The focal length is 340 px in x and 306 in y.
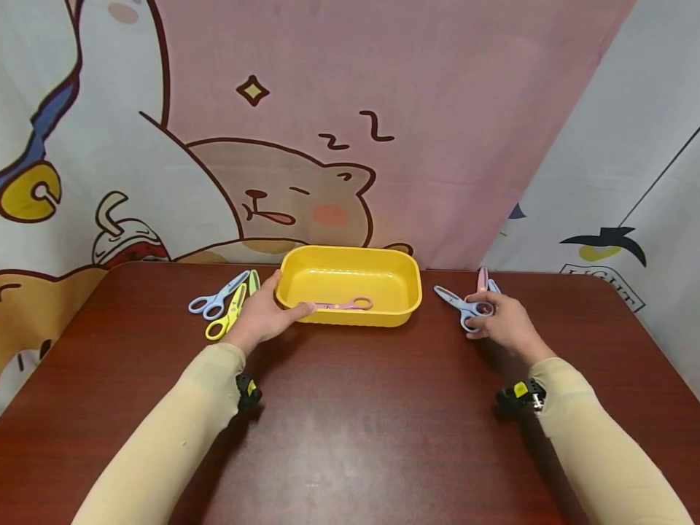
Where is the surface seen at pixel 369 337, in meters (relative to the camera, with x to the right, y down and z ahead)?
(0.033, 0.140, 0.580)

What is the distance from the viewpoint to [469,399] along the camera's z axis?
1.658 ft

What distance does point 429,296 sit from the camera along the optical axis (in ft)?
2.15

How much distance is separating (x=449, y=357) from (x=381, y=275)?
0.653 ft

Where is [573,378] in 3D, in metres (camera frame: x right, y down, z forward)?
(0.266, 0.154, 0.403)

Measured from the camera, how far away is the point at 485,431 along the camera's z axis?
47.3 centimetres

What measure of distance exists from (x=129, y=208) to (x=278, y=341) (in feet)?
1.27

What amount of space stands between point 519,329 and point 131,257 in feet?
2.46

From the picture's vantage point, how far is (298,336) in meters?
0.57

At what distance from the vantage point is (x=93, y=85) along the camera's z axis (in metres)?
0.46

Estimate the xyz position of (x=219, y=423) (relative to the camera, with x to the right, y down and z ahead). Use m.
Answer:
(-0.142, 0.195, 0.375)

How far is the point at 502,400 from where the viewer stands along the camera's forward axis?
1.499 ft

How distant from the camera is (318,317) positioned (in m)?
0.58

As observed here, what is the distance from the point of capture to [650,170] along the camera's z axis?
20.69 inches

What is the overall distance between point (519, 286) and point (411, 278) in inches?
9.98

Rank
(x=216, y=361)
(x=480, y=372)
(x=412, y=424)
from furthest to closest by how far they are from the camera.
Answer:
(x=480, y=372)
(x=412, y=424)
(x=216, y=361)

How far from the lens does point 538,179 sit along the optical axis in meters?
0.54

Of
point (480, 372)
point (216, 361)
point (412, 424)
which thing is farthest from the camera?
point (480, 372)

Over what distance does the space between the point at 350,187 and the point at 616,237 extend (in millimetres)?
520

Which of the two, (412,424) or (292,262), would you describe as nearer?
(412,424)

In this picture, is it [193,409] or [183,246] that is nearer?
[193,409]

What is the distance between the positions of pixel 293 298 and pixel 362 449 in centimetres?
29.3

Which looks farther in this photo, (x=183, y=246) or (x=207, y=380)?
(x=183, y=246)
